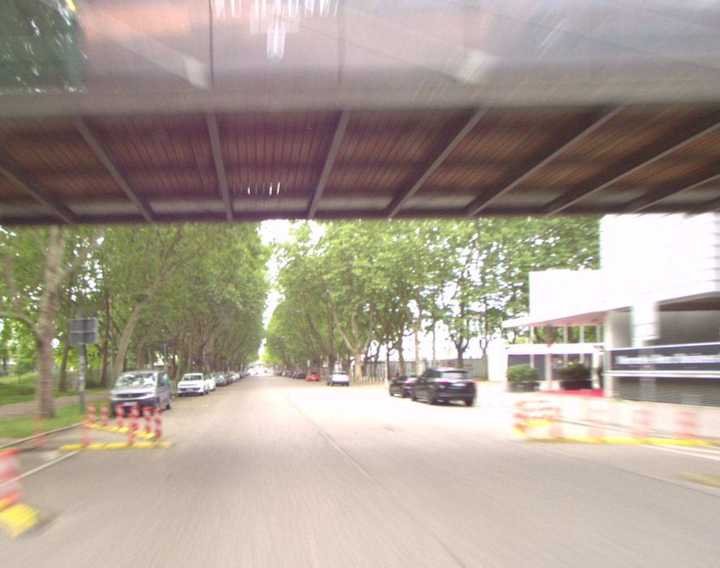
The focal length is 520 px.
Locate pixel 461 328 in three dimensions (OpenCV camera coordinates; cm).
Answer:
(959, 491, 5647)

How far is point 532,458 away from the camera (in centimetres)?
1003

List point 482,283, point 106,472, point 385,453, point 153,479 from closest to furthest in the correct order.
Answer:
point 153,479, point 106,472, point 385,453, point 482,283

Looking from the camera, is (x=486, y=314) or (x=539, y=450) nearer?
(x=539, y=450)

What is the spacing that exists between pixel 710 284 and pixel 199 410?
64.6 ft

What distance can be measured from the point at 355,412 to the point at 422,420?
3414mm

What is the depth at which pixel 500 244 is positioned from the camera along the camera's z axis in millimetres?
65007

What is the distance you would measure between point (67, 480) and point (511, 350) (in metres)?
50.2

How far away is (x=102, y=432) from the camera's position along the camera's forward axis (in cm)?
1356

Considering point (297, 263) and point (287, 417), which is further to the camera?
point (297, 263)

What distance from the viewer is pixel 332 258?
187 feet

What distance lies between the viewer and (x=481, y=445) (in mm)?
11423

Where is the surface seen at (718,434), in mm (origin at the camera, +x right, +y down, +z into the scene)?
(9011, 4049, 15132)

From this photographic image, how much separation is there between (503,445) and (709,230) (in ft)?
49.0

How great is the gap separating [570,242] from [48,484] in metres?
61.9

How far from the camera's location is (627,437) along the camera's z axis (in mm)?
14931

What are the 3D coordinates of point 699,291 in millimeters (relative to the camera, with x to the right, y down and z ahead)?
(12051, 557, 22340)

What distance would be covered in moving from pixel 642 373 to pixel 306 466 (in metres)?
20.5

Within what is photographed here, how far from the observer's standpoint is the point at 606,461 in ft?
32.8

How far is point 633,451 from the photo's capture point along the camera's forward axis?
38.7 ft

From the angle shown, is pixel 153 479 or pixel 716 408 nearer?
pixel 153 479

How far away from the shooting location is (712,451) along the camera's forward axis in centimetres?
1244

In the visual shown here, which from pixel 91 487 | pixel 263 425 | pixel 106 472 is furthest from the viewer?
pixel 263 425
